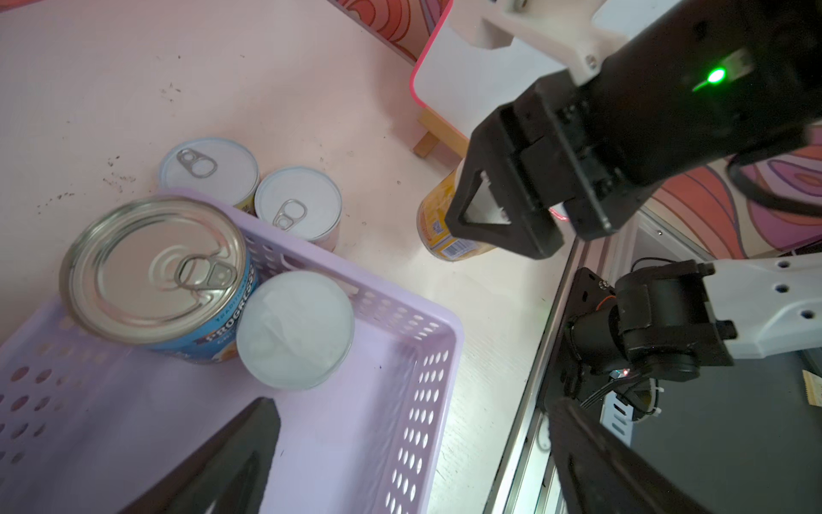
(1) Compute the lateral displacement of the small can at 296,328 from the center of the fingertips. A rough figure will do. Reply in plain English.
Solution: Laterally, the small can at 296,328 lies away from the gripper tips by 0.08 m to the left.
(2) to get to the blue-label can at 155,267, which way does the gripper go and how far on each axis
A rough figure will do. Reply in plain English.
Solution: The displacement from the fingertips to the blue-label can at 155,267 in the end-effector frame is 0.15 m to the left, 0.01 m up and 0.08 m forward.
(3) How far ahead of your fingertips is the small can at 296,328, counting only the way the gripper faces? A rough figure will do. Reply in plain English.
Solution: Along where the gripper points, the separation between its tips and the small can at 296,328 is 0.09 m.
